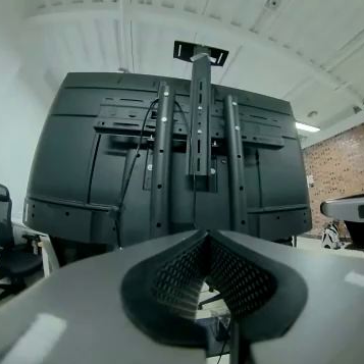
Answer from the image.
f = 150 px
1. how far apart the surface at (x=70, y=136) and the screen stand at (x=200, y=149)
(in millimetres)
477 millimeters
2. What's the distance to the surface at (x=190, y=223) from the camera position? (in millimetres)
469 millimeters
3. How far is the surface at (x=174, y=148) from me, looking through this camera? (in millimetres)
500 millimeters
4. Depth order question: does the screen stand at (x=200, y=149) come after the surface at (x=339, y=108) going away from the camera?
no
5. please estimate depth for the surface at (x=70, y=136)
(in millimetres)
503 millimeters
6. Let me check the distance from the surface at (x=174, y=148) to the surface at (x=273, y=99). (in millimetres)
607 millimeters
